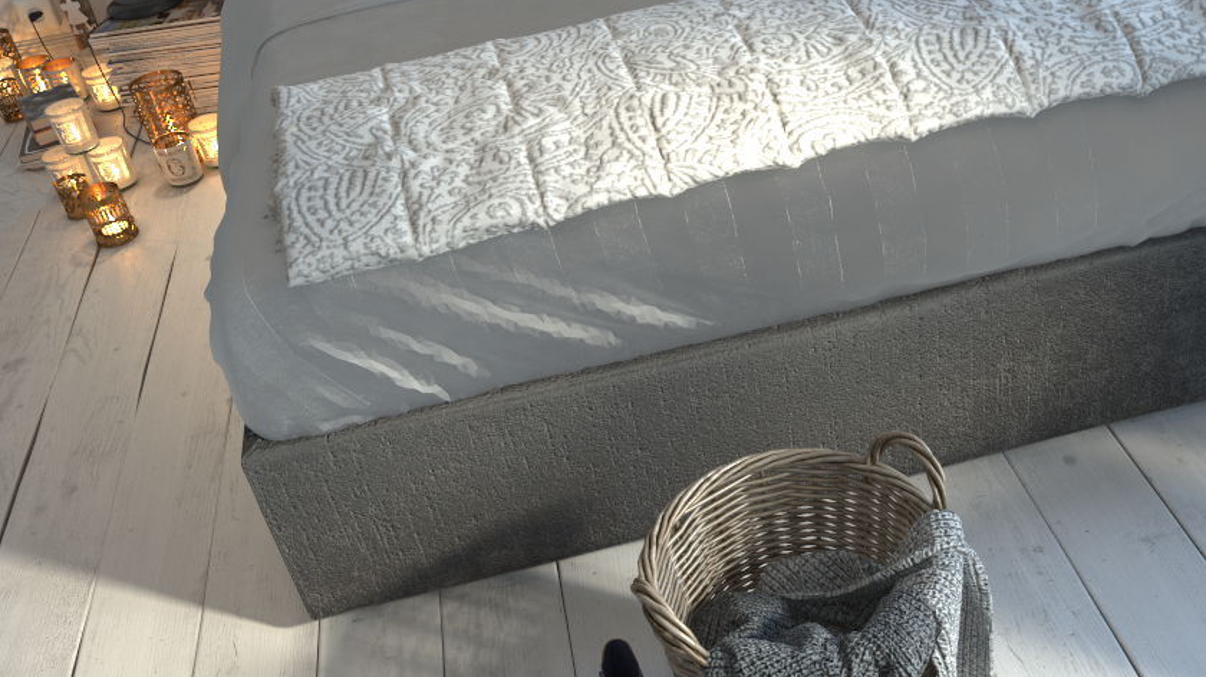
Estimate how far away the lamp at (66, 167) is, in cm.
270.3
